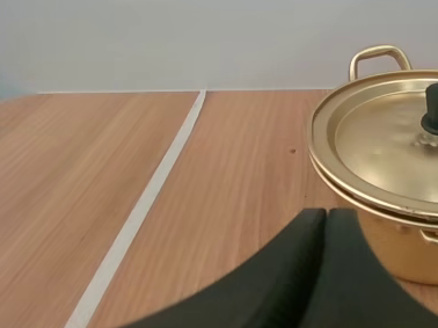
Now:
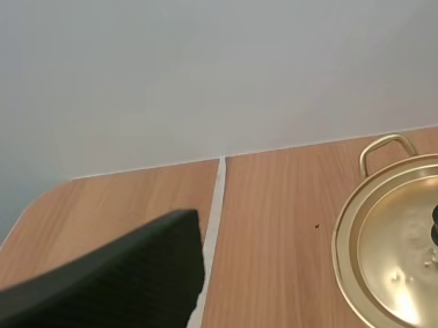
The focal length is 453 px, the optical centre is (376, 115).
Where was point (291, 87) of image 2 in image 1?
[288, 15]
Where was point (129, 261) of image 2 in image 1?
on the gripper
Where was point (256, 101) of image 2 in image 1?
[250, 26]
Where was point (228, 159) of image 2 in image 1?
[209, 92]
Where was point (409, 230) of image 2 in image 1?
[397, 118]
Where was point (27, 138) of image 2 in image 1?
[0, 32]
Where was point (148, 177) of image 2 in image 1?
[120, 99]
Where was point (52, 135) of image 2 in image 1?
[28, 32]
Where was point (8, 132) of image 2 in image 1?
out of view
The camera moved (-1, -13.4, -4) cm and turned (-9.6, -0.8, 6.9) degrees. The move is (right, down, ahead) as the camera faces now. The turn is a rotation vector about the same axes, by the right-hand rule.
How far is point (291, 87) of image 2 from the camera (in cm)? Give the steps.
In image 1: (288, 15)
Lens distortion: small
Corrected for the turn = (288, 15) rotated by (9.6, 0.8, -6.9) degrees = (274, -56)
Disparity in y = -56 - 87 = -143 px
Pixels from centre = -56 - 115 = -171 px
Depth = (focal length × move down - pixels from centre × move ahead) / disparity = (453 × (-13.4) - (-171) × (-4)) / (-143) = (-6070.2 - 684) / (-143) = -6754.2 / (-143) = 47.2 cm
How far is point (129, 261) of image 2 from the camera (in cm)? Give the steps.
In image 1: it moves with the camera, so can't triangulate
Depth by eye ≈ 8.6 cm
